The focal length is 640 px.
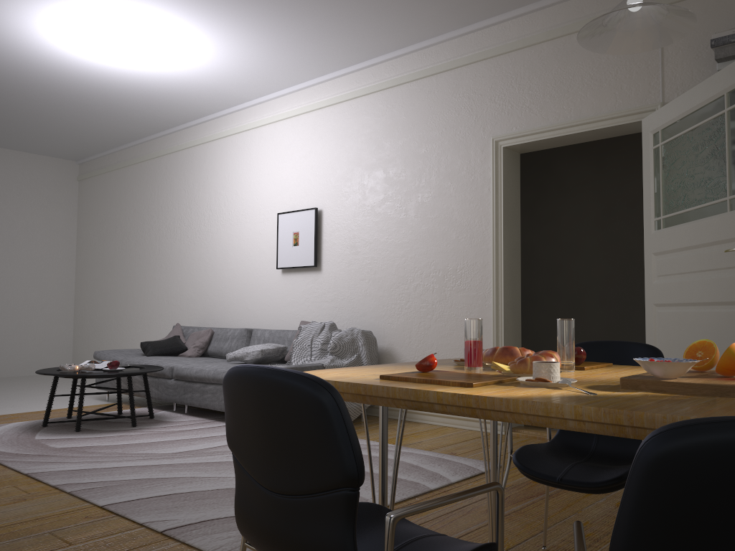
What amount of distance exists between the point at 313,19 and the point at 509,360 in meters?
4.08

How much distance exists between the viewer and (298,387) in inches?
40.8

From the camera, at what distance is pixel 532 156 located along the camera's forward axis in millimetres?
8490

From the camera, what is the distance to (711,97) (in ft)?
11.1

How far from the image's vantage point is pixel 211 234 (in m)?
7.36

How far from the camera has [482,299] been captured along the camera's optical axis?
493 centimetres

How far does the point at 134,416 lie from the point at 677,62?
4.63 metres

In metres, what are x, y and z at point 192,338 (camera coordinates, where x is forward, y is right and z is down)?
(6.72, -2.12, 0.66)

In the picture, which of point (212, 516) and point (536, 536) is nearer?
point (536, 536)

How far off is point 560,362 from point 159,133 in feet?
25.2

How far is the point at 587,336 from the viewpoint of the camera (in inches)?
310

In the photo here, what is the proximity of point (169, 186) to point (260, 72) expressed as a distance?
8.48ft

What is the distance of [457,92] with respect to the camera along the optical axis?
519 centimetres

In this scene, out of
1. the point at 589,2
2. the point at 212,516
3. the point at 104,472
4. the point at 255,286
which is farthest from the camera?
the point at 255,286

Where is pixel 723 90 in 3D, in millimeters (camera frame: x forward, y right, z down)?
(3271, 1702, -954)

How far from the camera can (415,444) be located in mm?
4377

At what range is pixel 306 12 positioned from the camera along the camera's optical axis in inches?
192

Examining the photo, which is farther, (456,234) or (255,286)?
(255,286)

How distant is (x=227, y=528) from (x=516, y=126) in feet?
11.4

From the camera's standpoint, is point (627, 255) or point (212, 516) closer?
point (212, 516)

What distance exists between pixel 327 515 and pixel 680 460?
612 mm

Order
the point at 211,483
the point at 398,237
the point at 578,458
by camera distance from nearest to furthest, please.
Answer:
the point at 578,458
the point at 211,483
the point at 398,237

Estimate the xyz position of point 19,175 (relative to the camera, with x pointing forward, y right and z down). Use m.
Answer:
(9.11, -5.35, -1.44)
